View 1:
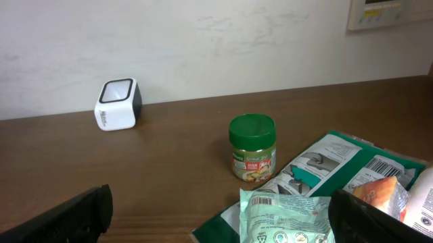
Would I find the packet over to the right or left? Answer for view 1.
right
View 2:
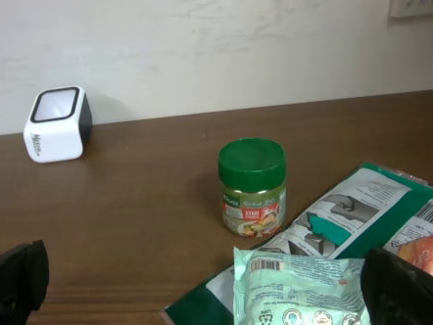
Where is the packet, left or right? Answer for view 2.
right
